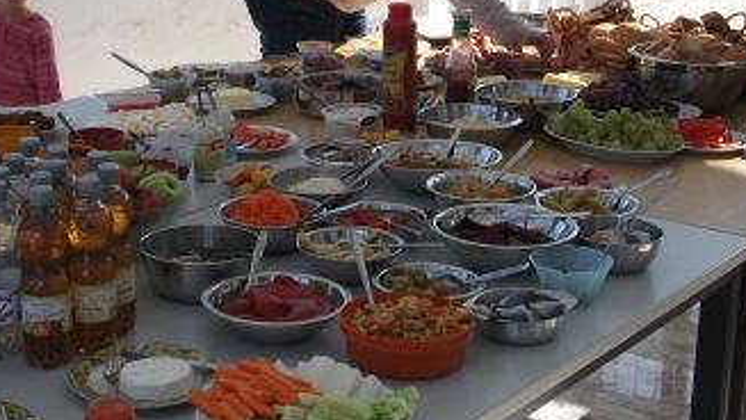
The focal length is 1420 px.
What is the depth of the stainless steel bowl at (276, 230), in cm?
222.5
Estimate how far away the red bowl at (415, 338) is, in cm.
180.0
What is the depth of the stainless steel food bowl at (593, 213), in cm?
236.5
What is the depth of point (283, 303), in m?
1.922
